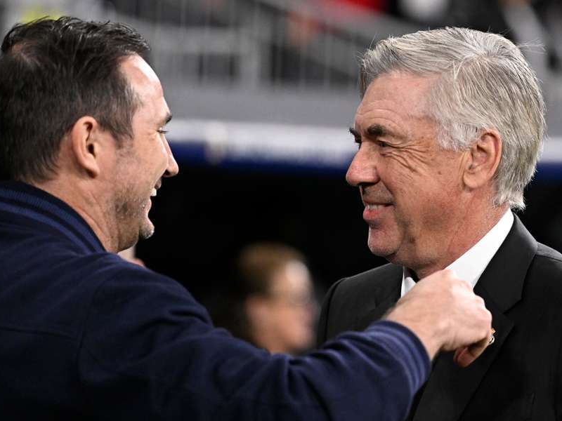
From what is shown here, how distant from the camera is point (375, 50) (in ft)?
18.7

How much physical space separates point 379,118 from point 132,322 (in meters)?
1.61

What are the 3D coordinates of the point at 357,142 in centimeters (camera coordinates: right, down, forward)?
(21, -18, 573)

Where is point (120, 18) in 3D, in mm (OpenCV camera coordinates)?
(-1192, -1427, 15854)

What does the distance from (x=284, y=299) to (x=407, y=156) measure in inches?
192

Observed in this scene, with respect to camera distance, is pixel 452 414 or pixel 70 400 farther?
pixel 452 414

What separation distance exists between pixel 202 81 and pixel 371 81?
10.8 metres

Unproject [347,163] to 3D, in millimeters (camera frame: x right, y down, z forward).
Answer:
(472, -337, 15186)

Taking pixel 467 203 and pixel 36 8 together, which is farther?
pixel 36 8

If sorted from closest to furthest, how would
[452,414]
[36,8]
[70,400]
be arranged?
[70,400] < [452,414] < [36,8]

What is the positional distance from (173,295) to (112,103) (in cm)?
67

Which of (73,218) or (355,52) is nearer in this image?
(73,218)

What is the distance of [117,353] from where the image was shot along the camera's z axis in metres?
4.08

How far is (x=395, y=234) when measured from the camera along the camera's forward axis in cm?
555

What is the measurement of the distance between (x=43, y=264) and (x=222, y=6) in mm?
12680

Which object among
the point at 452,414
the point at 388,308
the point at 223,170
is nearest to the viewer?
the point at 452,414

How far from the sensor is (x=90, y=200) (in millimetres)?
4731

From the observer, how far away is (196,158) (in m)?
14.6

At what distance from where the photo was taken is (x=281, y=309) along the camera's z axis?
1022cm

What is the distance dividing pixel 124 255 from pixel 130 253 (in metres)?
0.30

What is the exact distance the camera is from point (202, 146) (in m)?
14.7

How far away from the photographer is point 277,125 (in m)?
15.4

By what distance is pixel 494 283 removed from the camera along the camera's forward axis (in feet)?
17.4
